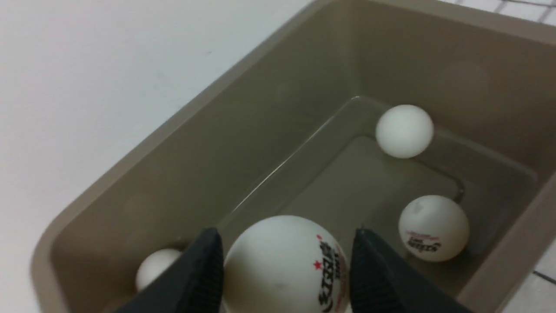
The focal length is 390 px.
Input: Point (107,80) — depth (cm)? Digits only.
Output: 22.8
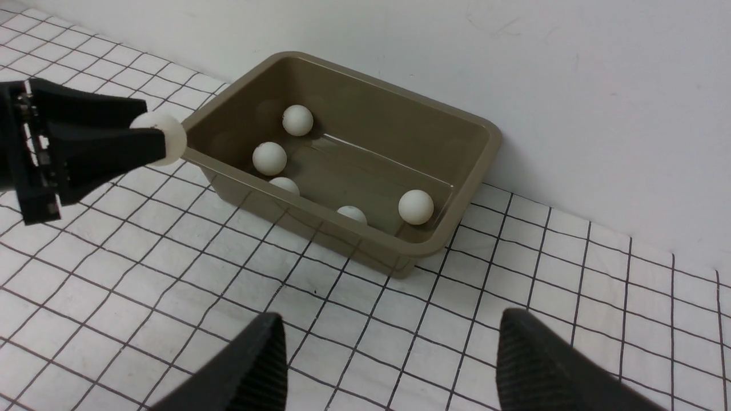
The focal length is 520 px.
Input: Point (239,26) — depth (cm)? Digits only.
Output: 68.7
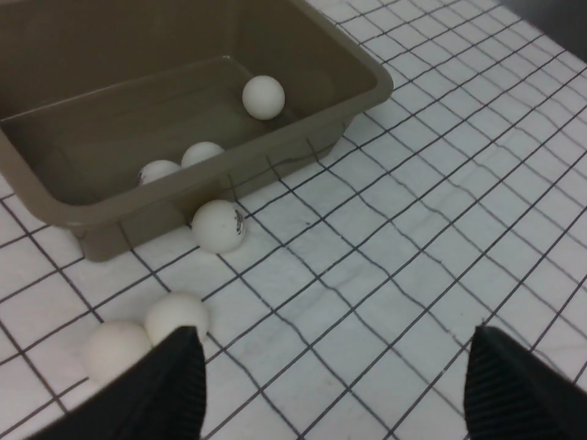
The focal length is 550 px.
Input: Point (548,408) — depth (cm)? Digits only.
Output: 8.0
